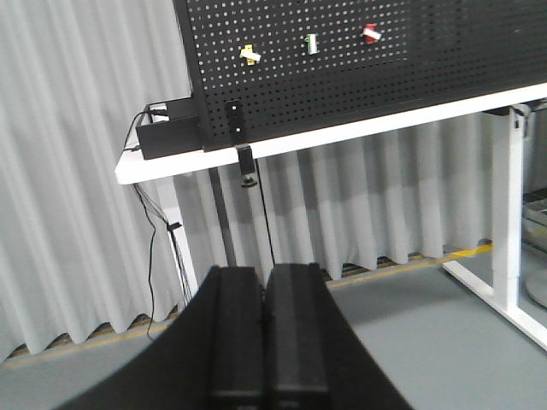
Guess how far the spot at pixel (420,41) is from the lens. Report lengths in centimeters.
88.7cm
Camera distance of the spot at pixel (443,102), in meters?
0.941m
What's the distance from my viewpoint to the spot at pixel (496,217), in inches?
56.1in
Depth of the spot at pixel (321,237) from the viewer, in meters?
1.786m
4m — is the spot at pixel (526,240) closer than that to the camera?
Yes
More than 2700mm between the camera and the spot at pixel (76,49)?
No
